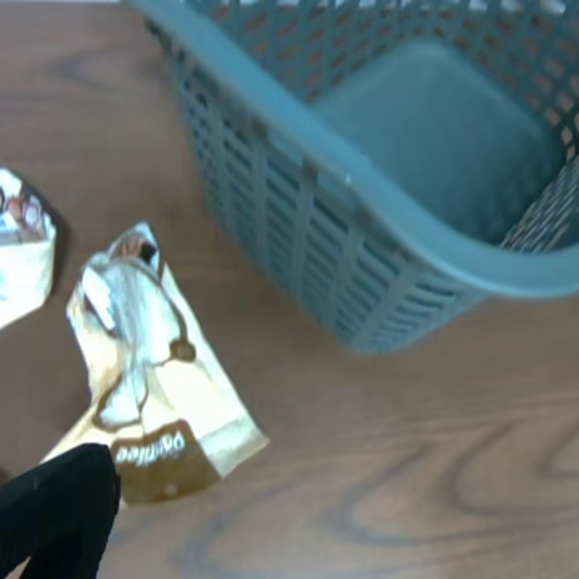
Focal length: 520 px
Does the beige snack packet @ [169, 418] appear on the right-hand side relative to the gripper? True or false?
False.
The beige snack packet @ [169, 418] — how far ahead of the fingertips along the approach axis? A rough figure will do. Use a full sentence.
Looking down the gripper's axis, the fingertips are behind the beige snack packet @ [169, 418] by 10in.
